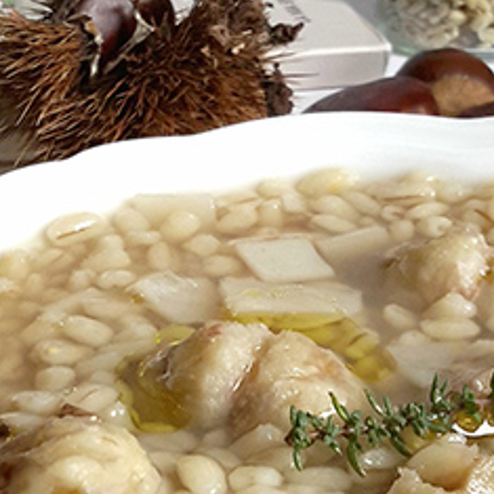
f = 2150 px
Find the distance between the chestnut piece seen at (381, 97) and the spiky chestnut burr seen at (129, 49).
Answer: around 0.054 m
